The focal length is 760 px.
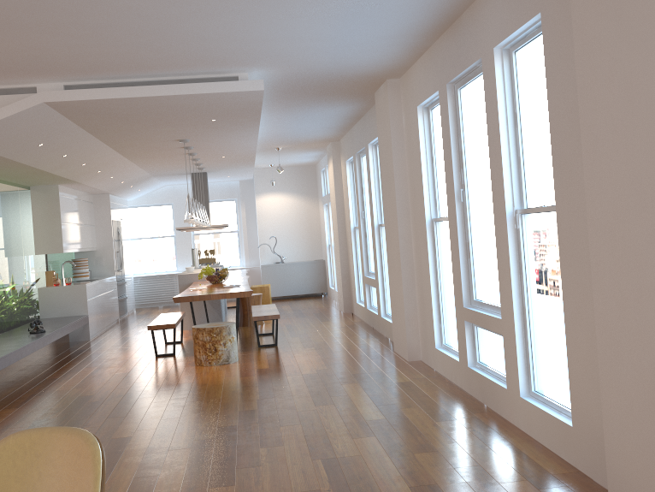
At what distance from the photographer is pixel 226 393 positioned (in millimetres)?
6446

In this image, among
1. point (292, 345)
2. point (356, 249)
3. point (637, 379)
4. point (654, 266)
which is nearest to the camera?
point (654, 266)

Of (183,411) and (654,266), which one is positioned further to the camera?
(183,411)

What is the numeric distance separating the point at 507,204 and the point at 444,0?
1372 mm

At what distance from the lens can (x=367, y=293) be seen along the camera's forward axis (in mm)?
10404

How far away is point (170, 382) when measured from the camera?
7.12 meters

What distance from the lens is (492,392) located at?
5155 millimetres

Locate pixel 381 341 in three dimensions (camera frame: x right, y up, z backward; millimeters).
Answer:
(619, -1090, -8668)

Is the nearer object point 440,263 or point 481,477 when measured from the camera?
point 481,477

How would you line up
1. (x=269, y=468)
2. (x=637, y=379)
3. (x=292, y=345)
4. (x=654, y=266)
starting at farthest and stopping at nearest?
1. (x=292, y=345)
2. (x=269, y=468)
3. (x=637, y=379)
4. (x=654, y=266)

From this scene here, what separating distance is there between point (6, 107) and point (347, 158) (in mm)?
5793

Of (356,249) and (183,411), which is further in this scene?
(356,249)

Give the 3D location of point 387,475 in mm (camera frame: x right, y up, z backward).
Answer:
(316, -1199, -3996)

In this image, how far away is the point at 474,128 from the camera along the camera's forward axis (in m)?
5.34

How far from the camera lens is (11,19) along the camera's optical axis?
4509mm

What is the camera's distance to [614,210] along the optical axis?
3.00 m

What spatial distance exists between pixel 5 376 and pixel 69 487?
6.31 meters

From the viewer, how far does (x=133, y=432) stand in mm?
5327

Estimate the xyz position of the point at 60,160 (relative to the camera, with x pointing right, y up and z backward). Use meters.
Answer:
(-3.08, 0.99, -8.72)

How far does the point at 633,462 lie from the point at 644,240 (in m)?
0.91

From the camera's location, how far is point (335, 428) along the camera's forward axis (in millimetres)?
5026

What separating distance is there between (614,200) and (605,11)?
2.42ft

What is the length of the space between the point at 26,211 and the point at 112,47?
6011 millimetres
